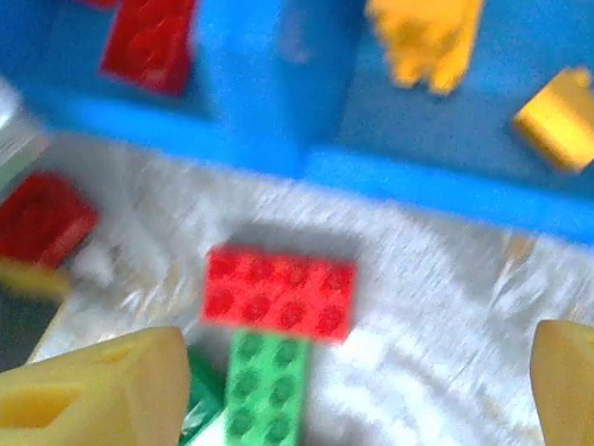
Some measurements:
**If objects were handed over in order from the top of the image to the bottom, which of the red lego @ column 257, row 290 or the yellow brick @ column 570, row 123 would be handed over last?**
The red lego

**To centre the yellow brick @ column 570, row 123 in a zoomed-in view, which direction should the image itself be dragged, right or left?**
Left

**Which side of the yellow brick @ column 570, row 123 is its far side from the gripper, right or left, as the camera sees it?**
Right

